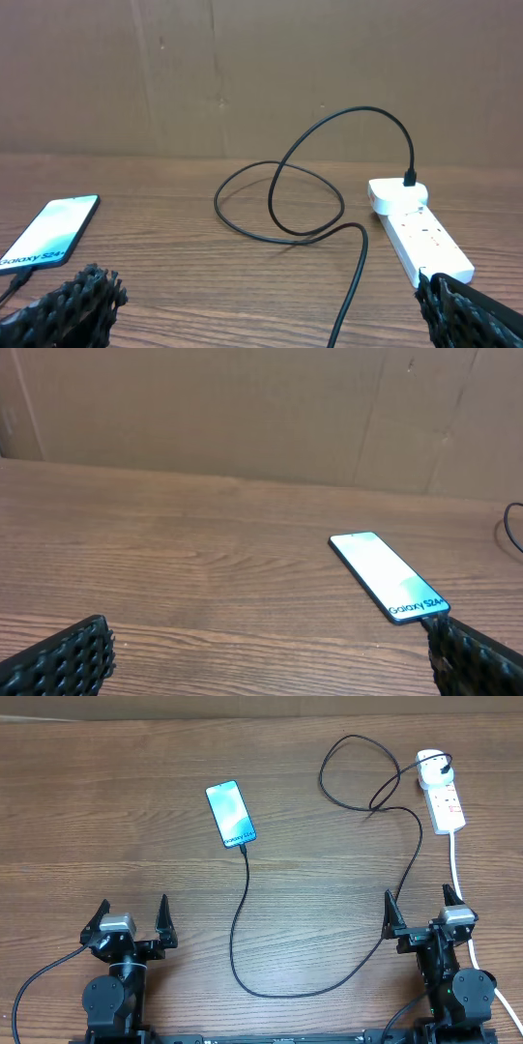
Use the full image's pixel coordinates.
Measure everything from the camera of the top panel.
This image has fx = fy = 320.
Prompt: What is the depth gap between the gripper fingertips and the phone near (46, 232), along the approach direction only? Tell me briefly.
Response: 0.267 m more.

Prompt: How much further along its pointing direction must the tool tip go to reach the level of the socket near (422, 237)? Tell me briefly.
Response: Something like 0.227 m.

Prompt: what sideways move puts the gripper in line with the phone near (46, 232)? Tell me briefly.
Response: Roughly 0.304 m to the left for the phone near (46, 232).

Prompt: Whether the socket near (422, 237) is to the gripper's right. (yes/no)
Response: yes

